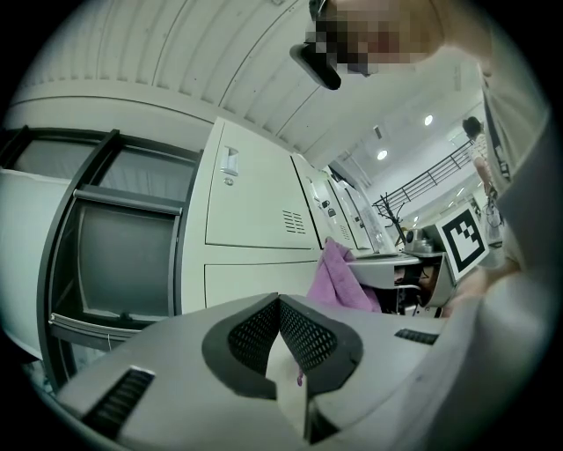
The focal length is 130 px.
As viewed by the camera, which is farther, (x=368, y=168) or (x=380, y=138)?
(x=368, y=168)

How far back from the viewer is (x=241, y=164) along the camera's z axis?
0.31 meters

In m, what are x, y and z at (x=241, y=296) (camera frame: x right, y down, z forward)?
(-0.060, 0.106, 0.179)

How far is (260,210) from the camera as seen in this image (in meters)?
0.28

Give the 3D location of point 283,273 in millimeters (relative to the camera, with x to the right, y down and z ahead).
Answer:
(3, 92, 246)

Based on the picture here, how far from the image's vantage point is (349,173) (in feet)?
15.73

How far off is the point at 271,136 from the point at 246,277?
5.313ft

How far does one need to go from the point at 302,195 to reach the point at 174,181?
1.20 meters

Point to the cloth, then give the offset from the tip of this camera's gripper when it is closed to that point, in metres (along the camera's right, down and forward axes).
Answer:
(339,282), offset (0.058, 0.013, 0.031)

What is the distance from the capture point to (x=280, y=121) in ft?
4.17

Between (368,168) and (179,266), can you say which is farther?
(368,168)

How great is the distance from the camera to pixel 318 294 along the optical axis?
14.3cm

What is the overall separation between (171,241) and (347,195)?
1.18m

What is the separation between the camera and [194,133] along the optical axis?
934mm

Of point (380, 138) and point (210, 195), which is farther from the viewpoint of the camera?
point (380, 138)

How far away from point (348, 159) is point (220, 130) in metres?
5.13

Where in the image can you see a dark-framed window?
(114,247)

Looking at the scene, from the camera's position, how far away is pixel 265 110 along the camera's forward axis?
3.706ft

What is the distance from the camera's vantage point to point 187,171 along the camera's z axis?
3.573 ft
